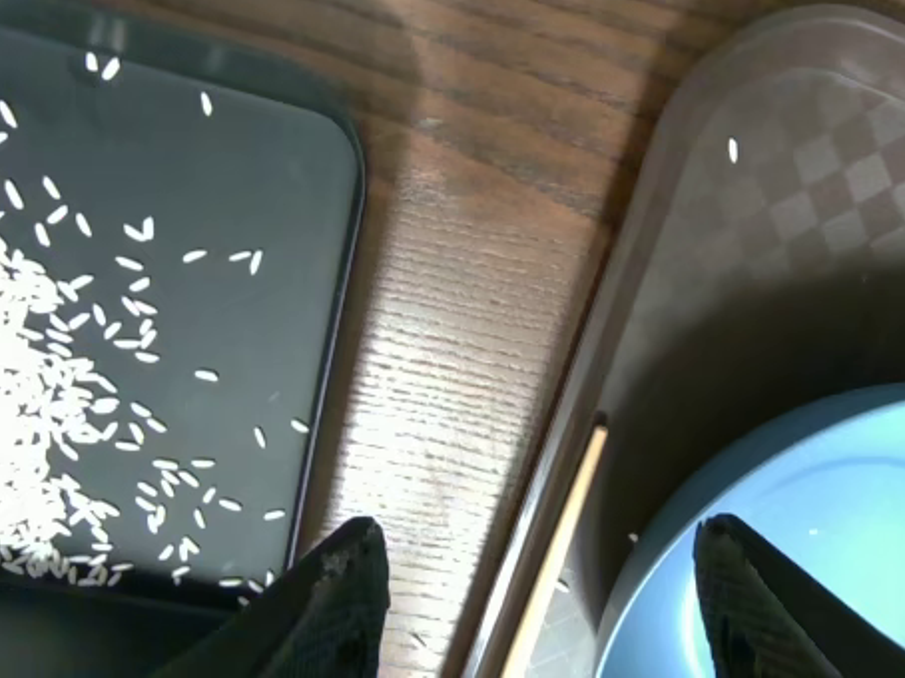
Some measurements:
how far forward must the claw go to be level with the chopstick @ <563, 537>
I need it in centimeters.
About 9.3 cm.
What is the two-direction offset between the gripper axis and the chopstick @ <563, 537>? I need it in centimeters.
0.7 cm right, 8.9 cm down.
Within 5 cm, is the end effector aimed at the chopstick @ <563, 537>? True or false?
False.
